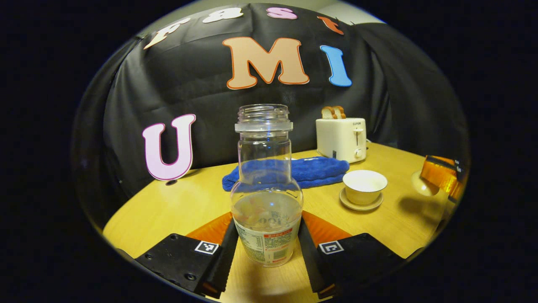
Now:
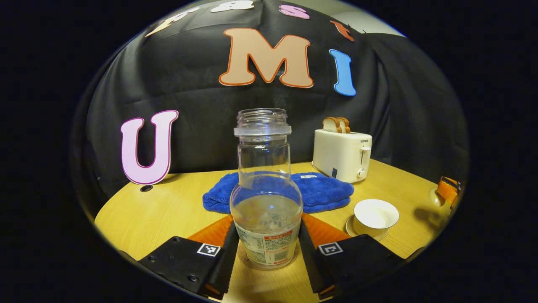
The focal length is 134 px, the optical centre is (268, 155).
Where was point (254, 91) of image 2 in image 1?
[258, 92]
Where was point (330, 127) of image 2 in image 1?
[327, 115]
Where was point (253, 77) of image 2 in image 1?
[255, 80]
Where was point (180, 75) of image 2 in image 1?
[192, 84]
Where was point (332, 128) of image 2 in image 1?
[329, 116]
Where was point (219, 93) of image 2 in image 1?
[229, 96]
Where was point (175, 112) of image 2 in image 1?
[193, 116]
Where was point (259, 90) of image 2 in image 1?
[262, 90]
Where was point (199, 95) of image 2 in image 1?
[211, 99]
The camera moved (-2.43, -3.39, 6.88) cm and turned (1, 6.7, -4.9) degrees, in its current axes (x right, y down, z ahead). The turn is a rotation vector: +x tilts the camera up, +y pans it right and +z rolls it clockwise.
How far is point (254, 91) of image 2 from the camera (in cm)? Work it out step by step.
Same point in image 1: (258, 92)
Lens distortion: too large to triangulate
Depth by eye ~ 39.5 cm
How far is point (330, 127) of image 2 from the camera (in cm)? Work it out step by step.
Same point in image 1: (327, 115)
Lens distortion: too large to triangulate
Depth by eye ~ 39.2 cm
